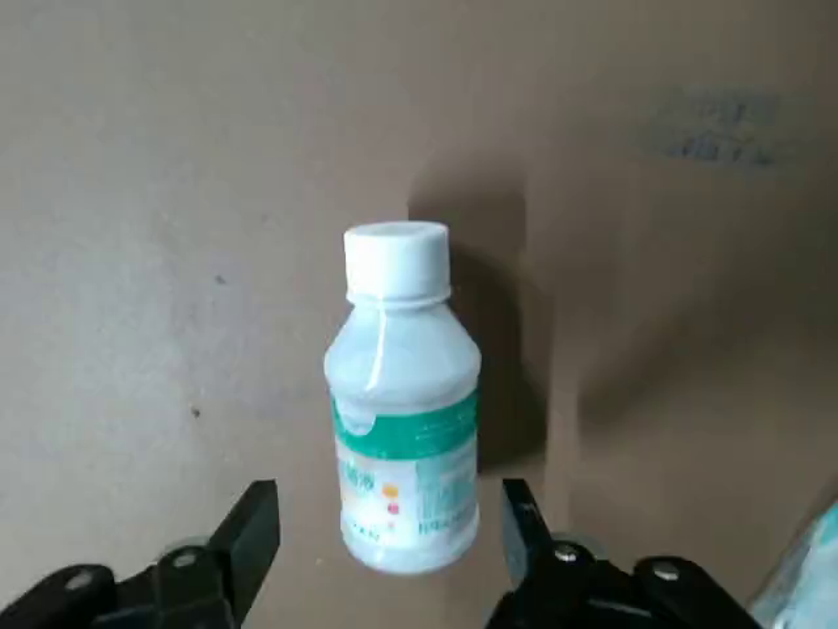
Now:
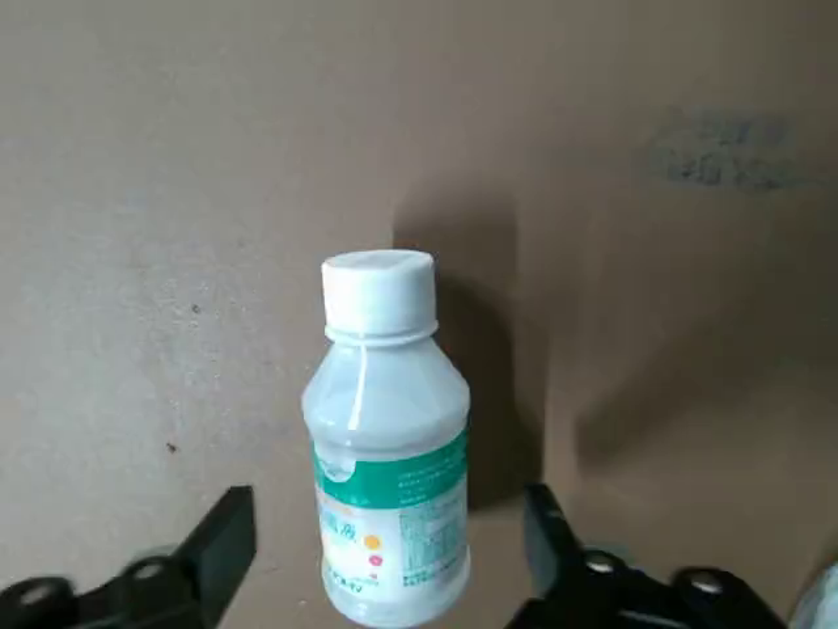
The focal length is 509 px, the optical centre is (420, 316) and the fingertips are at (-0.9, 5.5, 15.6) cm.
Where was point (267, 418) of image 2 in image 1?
[288, 384]
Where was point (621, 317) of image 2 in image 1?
[623, 286]
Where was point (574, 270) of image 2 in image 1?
[578, 242]
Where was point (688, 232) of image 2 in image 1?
[687, 206]
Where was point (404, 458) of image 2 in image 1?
[420, 413]
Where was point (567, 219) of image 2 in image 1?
[573, 194]
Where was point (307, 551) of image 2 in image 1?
[327, 506]
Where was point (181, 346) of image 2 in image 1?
[206, 316]
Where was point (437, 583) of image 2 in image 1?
[450, 532]
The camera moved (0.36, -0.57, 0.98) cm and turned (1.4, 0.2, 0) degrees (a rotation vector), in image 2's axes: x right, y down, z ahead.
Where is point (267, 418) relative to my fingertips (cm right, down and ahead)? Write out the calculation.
Match in image 1: (288, 384)
Lens distortion: small
With the camera's turn undone = (288, 384) rotated by (-1.4, -0.2, 0) degrees = (286, 397)
Shift in y = 397 - 418 = -21 px
Pixels from centre = 397 - 316 = 81 px
Depth = (focal length * move down - pixels from centre * move ahead) / shift = (509 * (-0.57) - 81 * 0.98) / (-21) = (-290.13 - 79.38) / (-21) = -369.51 / (-21) = 17.6 cm
Right of the camera = (x - centre x) * depth / focal length = (267 - 420) * 17.6 / 509 = -5.3 cm
Down from the camera = (y - centre y) * depth / focal length = (418 - 316) * 17.6 / 509 = 3.5 cm
From the fingertips = (right, down, depth) - fingertips = (-5.3, 3.5, 17.6) - (-0.9, 5.5, 15.6) = (-4.4, -2.0, 2.0) cm
Is that point where the fingertips would close? no
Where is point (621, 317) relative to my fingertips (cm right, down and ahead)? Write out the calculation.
Match in image 1: (623, 286)
Lens distortion: small
With the camera's turn undone = (623, 286) rotated by (-1.4, -0.2, 0) degrees = (621, 298)
Shift in y = 298 - 317 = -19 px
Pixels from centre = 298 - 316 = -18 px
Depth = (focal length * move down - pixels from centre * move ahead) / shift = (509 * (-0.57) - (-18) * 0.98) / (-19) = (-290.13 - (-17.64)) / (-19) = -272.49 / (-19) = 14.3 cm
Right of the camera = (x - centre x) * depth / focal length = (621 - 420) * 14.3 / 509 = 5.6 cm
Down from the camera = (y - centre y) * depth / focal length = (317 - 316) * 14.3 / 509 = 0.0 cm
From the fingertips = (right, down, depth) - fingertips = (5.6, 0.0, 14.3) - (-0.9, 5.5, 15.6) = (6.5, -5.5, -1.3) cm
Is that point where the fingertips would close? no
